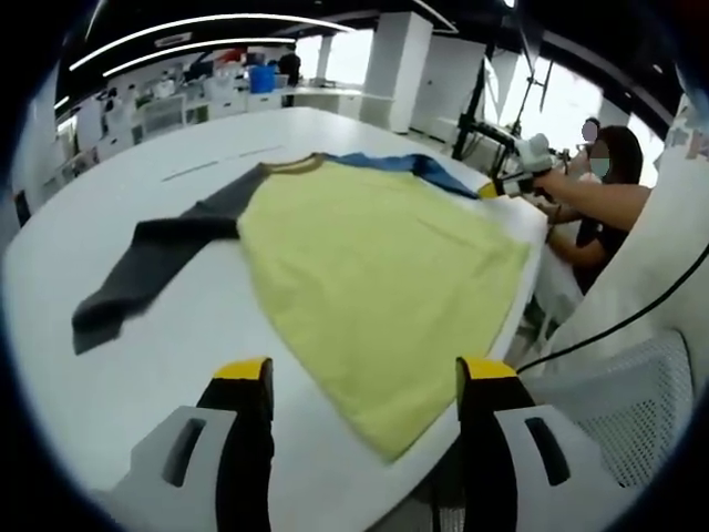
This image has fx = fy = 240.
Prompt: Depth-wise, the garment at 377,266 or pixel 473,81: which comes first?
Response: the garment at 377,266

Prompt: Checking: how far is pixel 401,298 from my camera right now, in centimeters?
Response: 22.1 centimeters

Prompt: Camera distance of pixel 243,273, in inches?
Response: 8.3 inches

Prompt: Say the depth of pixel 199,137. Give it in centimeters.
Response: 51.3 centimeters

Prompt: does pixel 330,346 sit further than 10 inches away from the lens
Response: no

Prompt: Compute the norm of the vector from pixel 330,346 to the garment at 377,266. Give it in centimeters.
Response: 10.2 centimeters

